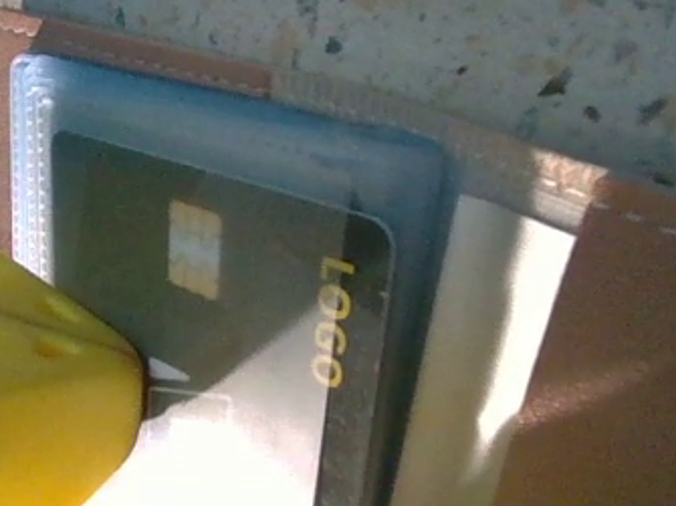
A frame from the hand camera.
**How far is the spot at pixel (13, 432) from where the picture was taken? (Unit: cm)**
8.2 cm

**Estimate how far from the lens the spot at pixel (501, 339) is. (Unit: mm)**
80 mm

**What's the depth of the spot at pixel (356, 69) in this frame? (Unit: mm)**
92 mm

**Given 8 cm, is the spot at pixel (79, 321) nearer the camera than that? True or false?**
False

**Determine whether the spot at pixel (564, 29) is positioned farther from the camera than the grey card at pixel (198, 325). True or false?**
False

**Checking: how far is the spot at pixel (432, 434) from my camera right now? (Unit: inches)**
3.4 in

